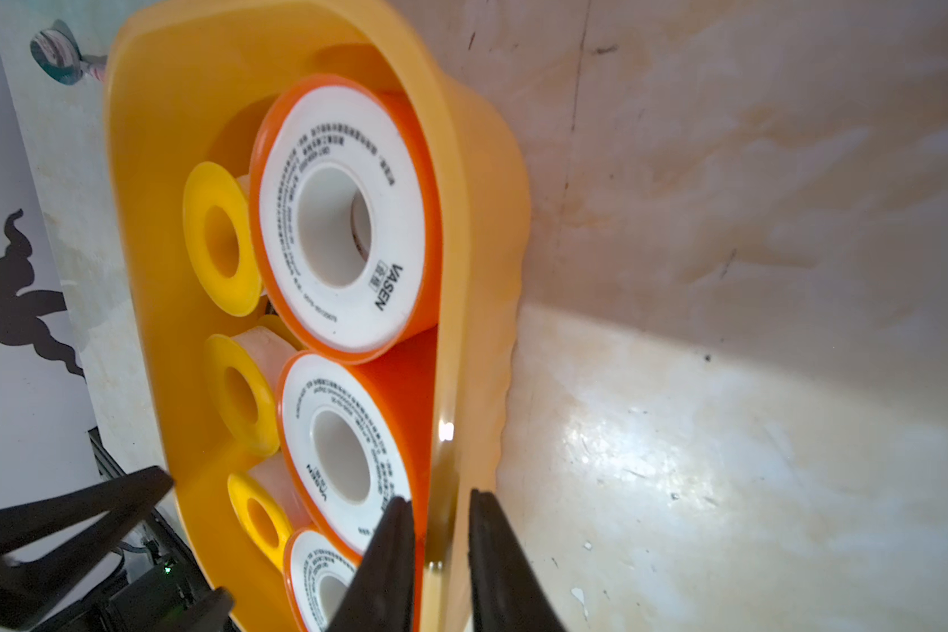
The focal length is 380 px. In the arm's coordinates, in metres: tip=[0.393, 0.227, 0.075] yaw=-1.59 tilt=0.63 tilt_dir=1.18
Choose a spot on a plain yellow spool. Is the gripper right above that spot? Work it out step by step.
Plain yellow spool: pixel (214, 195)
Going straight down, the gripper lands at: (444, 519)
Error right in the picture: about -0.121 m
Error up in the picture: about 0.073 m
Picture right, in the arm's axes = (cos(yaw), sin(yaw)) = (cos(-1.59), sin(-1.59)) = (-0.019, -1.000)
Picture up, in the arm's axes = (-sin(yaw), cos(yaw)) = (1.000, -0.019)
Move = error right * picture right + error up * picture up = -0.121 * (-0.019, -1.000) + 0.073 * (1.000, -0.019) = (0.075, 0.120) m
Goal = tip + move = (0.393, 0.227) + (0.075, 0.120) = (0.468, 0.347) m
Distance to move = sqrt(0.075^2 + 0.120^2) = 0.142 m
Lined up (within 0.02 m)? 0.142 >= 0.02, so no
